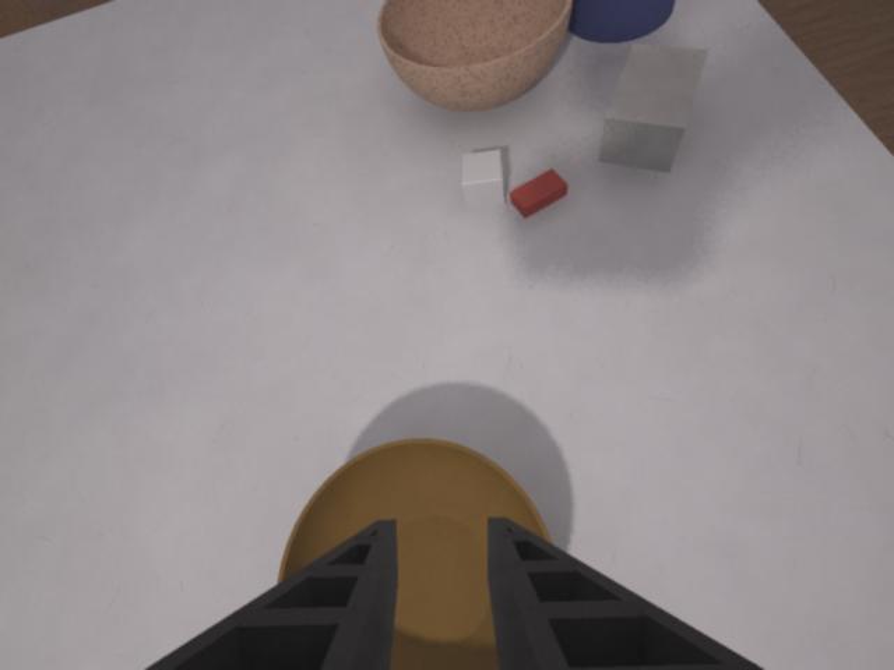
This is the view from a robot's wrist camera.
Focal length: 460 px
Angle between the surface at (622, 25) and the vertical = 0°
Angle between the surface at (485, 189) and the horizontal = 89°
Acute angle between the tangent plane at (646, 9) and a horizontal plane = 90°
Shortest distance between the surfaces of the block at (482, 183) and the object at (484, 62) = 2.0 inches
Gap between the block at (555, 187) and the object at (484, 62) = 2.9 inches
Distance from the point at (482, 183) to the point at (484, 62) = 7.1 inches
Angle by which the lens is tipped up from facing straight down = 27°
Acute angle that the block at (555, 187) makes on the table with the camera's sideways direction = 29°
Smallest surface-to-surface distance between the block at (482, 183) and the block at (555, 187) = 0.2 inches
